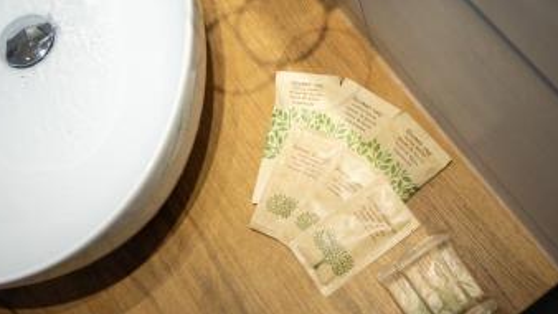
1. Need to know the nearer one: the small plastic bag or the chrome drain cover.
The small plastic bag.
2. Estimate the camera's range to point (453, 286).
Roughly 27.8 in.
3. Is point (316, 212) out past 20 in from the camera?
Yes.
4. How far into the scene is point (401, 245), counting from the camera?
Roughly 28.7 in.
